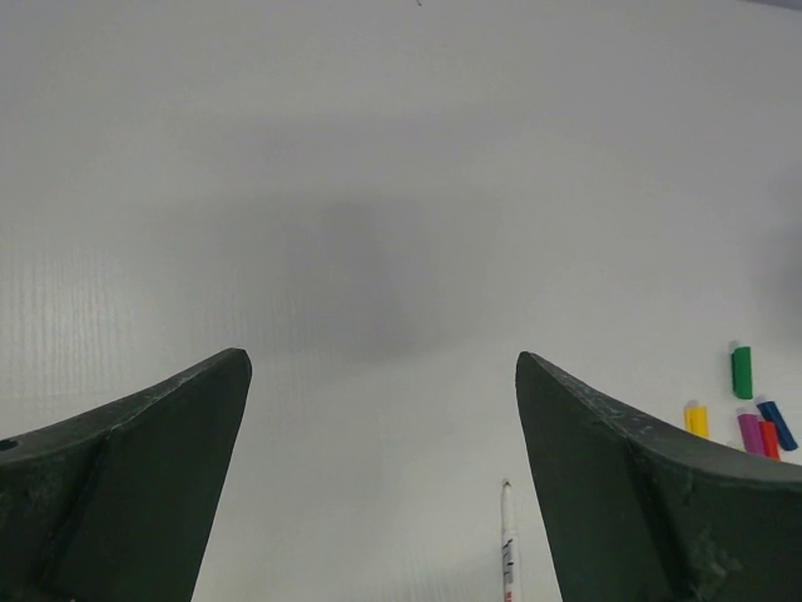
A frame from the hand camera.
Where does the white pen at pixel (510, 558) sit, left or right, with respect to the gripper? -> Hmm, right.
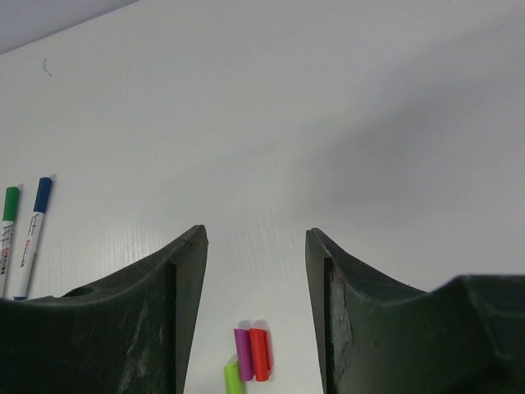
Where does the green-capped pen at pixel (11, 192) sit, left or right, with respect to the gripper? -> Hmm, left.
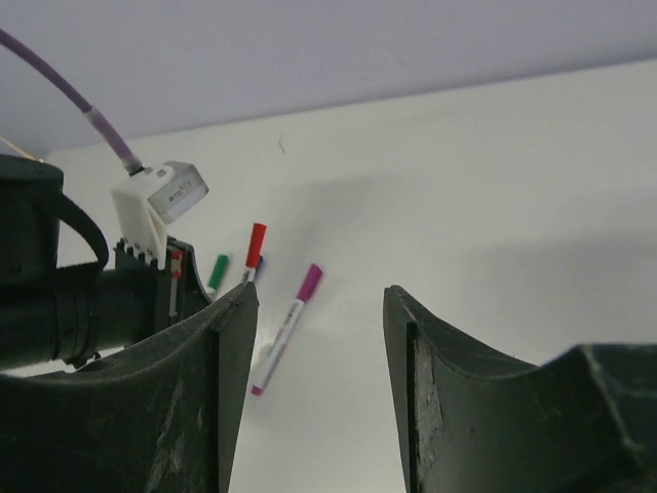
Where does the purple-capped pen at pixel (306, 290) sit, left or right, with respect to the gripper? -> Hmm, left.
